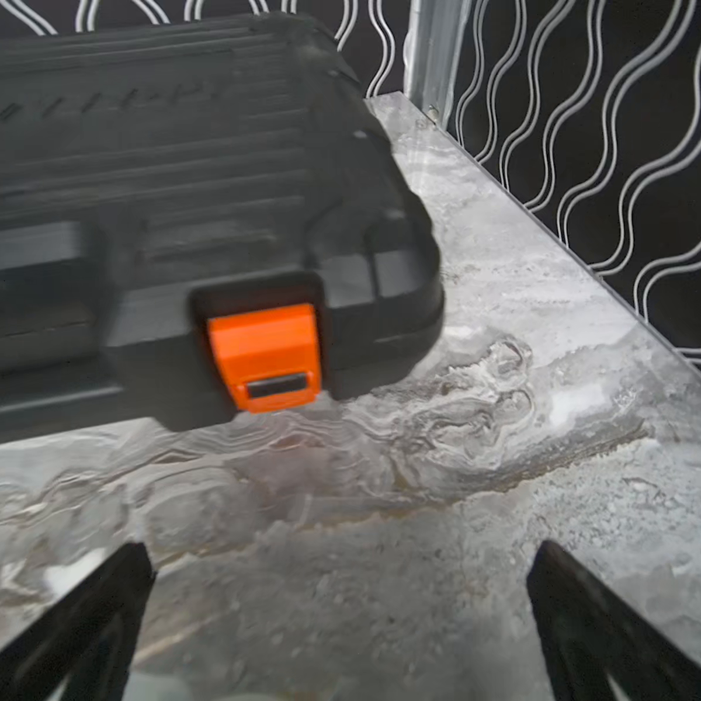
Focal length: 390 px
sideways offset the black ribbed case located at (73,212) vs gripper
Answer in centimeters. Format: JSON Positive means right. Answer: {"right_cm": -10.5}
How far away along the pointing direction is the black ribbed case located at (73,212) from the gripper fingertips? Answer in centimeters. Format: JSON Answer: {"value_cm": 9.2}
